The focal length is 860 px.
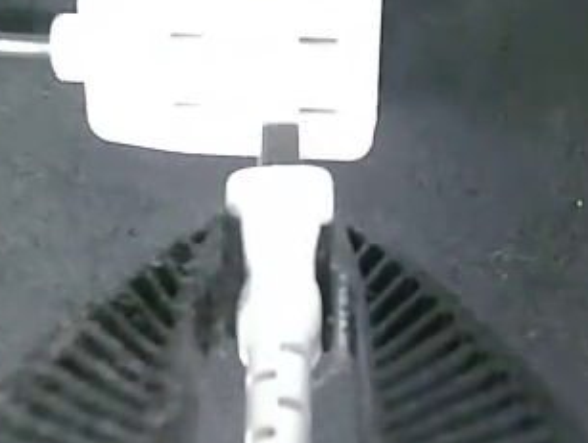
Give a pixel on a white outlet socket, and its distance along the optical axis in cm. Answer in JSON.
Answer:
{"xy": [228, 52], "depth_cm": 14.4}

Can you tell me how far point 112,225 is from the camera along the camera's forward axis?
0.582 ft

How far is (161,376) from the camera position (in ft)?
0.329

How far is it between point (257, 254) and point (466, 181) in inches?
2.13

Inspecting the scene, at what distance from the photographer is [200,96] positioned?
5.84 inches

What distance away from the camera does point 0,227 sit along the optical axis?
18.0 cm

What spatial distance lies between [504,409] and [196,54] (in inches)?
3.16

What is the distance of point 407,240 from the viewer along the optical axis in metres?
0.171

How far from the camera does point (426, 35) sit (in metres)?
0.150

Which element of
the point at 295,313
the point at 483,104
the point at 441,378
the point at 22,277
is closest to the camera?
the point at 441,378

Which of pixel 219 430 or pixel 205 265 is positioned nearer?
pixel 205 265

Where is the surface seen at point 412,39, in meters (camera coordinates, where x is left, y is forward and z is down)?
(-0.021, 0.151, -0.032)

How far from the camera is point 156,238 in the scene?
0.178m

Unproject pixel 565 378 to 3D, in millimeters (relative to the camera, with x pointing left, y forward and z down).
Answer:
(-58, 183, 33)

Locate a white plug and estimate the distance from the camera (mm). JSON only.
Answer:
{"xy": [284, 290], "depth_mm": 125}

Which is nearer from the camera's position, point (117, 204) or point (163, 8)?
point (163, 8)

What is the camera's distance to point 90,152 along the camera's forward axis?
170mm

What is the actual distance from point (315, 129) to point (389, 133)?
19mm

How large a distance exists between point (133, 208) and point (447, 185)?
0.062 m
